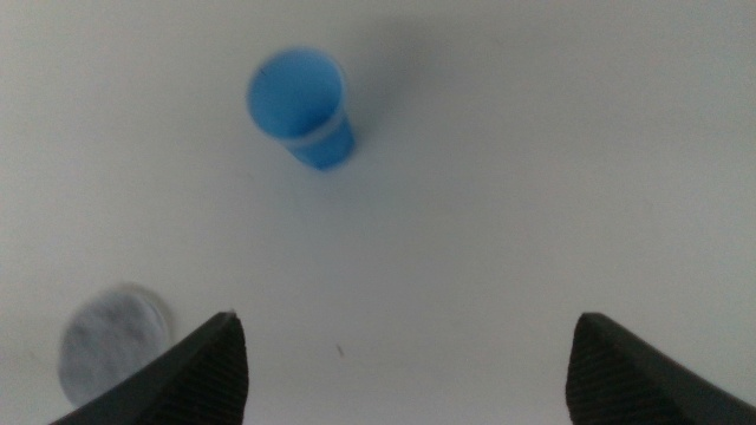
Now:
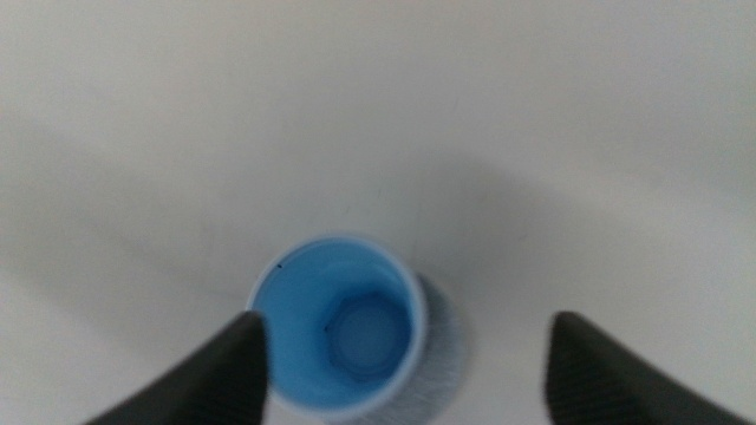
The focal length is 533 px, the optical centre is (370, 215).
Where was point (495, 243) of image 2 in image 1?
[168, 250]
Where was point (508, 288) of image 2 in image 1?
[181, 274]
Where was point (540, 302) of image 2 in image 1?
[201, 275]
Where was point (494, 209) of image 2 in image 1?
[163, 229]
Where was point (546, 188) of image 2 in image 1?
[191, 204]
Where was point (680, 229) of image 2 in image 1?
[269, 200]
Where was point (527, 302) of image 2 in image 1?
[194, 278]
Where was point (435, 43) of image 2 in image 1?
[103, 138]
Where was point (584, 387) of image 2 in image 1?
on the gripper
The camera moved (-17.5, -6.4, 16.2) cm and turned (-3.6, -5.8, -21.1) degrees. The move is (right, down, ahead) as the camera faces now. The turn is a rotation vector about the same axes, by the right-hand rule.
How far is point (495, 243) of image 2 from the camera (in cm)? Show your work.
In image 1: (168, 250)
Lens distortion: small
With the camera's turn undone = (168, 250) rotated by (3.6, 5.8, 21.1) degrees = (233, 153)
Parallax in x = 233 - 495 = -262 px
Pixels from centre = 233 - 370 = -137 px
Depth = (focal length * move right - pixels from centre * move ahead) / parallax = (533 * (-17.5) - (-137) * 16.2) / (-262) = (-9327.5 - (-2219.4)) / (-262) = -7108.1 / (-262) = 27.1 cm
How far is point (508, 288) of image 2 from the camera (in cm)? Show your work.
In image 1: (181, 274)
Lens distortion: small
With the camera's turn undone = (181, 274) rotated by (3.6, 5.8, 21.1) degrees = (237, 180)
Parallax in x = 237 - 508 = -271 px
Pixels from centre = 237 - 370 = -133 px
Depth = (focal length * move right - pixels from centre * move ahead) / parallax = (533 * (-17.5) - (-133) * 16.2) / (-271) = (-9327.5 - (-2154.6)) / (-271) = -7172.9 / (-271) = 26.5 cm
